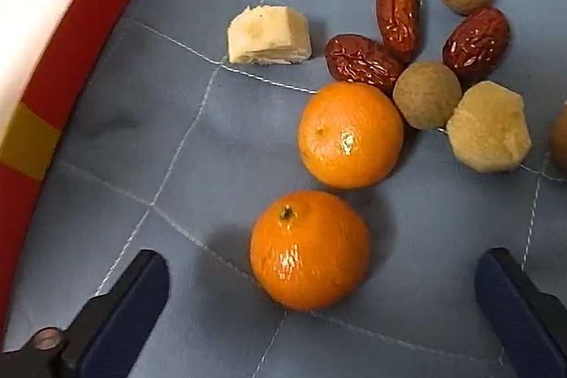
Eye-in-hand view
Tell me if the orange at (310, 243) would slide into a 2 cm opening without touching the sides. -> no
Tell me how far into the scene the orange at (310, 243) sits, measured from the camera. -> 10.3 cm
